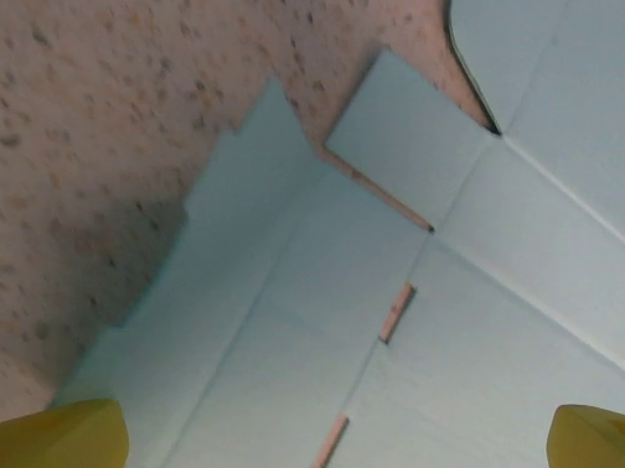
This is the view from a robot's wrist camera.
Q1. Say whether the spot at pixel (3, 256) sits closer to the lens than the spot at pixel (292, 405) does. Reply YES or NO.
A1. YES.

Q2. Which is the far one, the spot at pixel (208, 47) or the spot at pixel (52, 417)?
A2. The spot at pixel (208, 47).

Q3. How far is it from the spot at pixel (279, 327) over to the spot at pixel (3, 256) (cm)? A rough figure will do.
A3. Approx. 7 centimeters.

Q4. How far is the spot at pixel (284, 224) from where the picture was taken (cm)? A rough figure will do.
A4. Approx. 14 centimeters.

